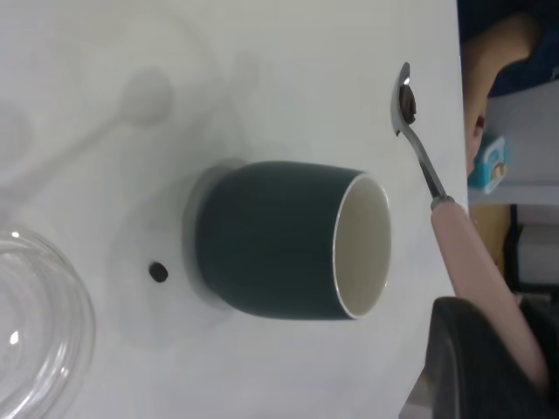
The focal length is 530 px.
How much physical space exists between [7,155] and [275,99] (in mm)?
211

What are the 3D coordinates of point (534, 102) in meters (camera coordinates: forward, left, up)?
(1.361, -0.626, 0.286)

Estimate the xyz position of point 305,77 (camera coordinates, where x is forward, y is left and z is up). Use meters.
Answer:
(0.429, -0.016, 0.111)

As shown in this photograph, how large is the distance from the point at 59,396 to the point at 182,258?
96 mm

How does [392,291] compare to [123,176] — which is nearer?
[123,176]

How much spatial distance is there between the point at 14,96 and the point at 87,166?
0.04m

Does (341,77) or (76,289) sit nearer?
(76,289)

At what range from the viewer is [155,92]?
0.29m

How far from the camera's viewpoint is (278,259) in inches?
10.96

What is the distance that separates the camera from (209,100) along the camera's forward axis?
1.081 feet

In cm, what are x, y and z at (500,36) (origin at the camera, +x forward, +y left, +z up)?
(101.7, -40.5, 33.9)

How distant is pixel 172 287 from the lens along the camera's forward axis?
302mm

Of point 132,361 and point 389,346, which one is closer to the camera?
point 132,361

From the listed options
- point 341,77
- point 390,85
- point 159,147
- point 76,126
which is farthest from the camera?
point 390,85

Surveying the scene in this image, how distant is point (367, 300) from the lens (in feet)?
1.02

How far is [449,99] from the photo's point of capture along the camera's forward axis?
30.37 inches

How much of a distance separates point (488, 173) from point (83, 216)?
130.9 cm

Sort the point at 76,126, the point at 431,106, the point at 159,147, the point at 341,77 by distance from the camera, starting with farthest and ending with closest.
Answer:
the point at 431,106, the point at 341,77, the point at 159,147, the point at 76,126

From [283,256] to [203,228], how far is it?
5.6cm

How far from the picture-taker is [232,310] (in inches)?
13.76

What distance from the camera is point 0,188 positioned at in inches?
8.63

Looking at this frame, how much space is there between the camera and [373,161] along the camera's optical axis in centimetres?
54.2

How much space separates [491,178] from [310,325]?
44.20 inches
